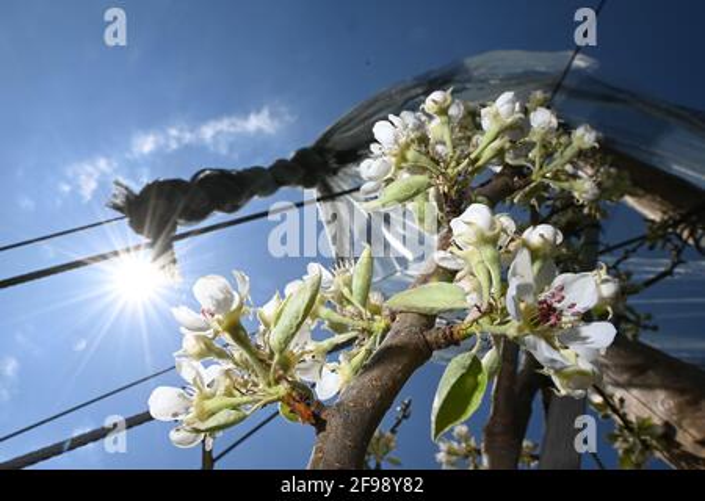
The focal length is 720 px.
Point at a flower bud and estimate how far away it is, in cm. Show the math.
Pixel: (542, 238)
Endpoints: (522, 237), (561, 238)
Apparent size = √((561 - 522)² + (238 - 237)²) = 39 px
Real size ≈ 1.2 cm
Depth = focal length × real size / apparent size = 720 × 1.2 / 39 = 22.2 cm
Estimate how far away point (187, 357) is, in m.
0.237
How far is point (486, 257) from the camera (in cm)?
23.3
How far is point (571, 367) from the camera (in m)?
0.207
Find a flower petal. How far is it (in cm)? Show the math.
Pixel: (589, 335)
Endpoints: (560, 338), (616, 332)
Apparent size = √((616 - 560)² + (338 - 332)²) = 56 px
Real size ≈ 1.7 cm
Depth = focal length × real size / apparent size = 720 × 1.7 / 56 = 21.9 cm
